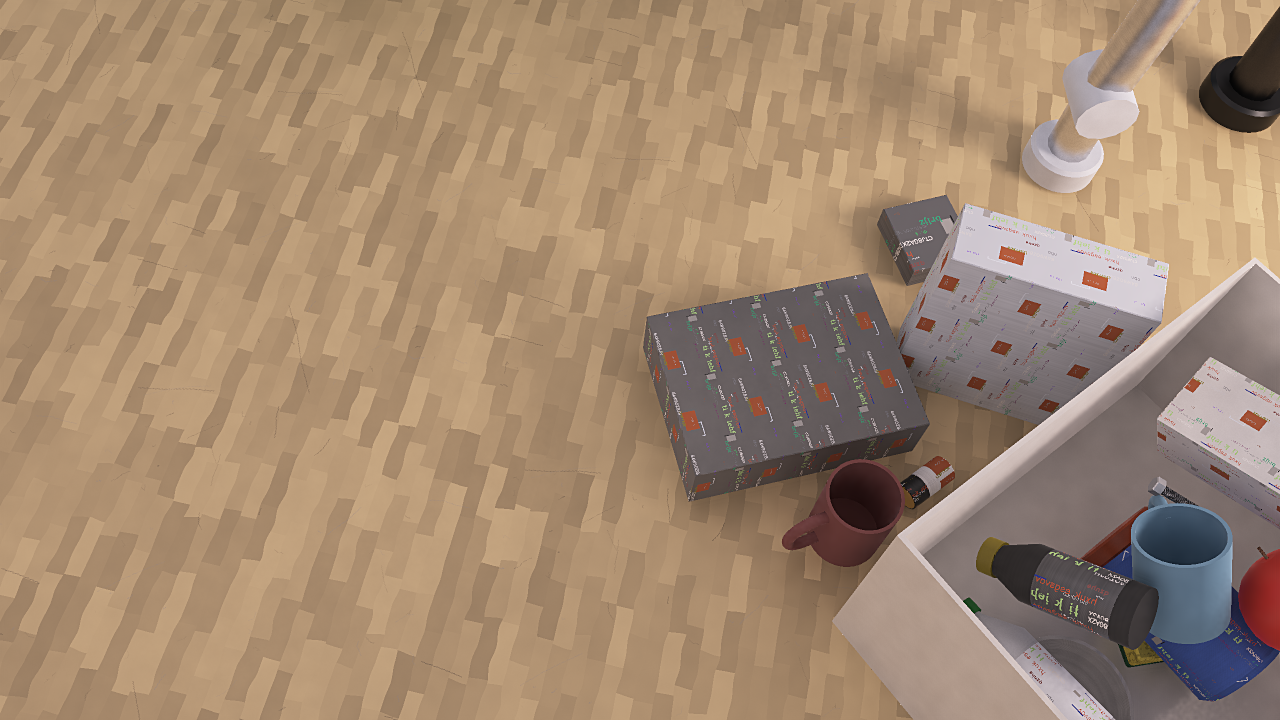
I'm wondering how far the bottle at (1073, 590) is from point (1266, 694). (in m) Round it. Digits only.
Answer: 0.28
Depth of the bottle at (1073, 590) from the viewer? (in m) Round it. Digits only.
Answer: 0.84
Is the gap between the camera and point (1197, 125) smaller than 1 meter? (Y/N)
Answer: N.
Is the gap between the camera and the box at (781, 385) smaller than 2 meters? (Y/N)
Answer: Y.
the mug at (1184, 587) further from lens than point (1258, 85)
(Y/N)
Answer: N.
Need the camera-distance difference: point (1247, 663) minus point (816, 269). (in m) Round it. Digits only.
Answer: -0.27
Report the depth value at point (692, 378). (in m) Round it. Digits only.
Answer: 1.01
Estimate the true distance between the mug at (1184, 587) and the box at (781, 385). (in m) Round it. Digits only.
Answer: 0.36
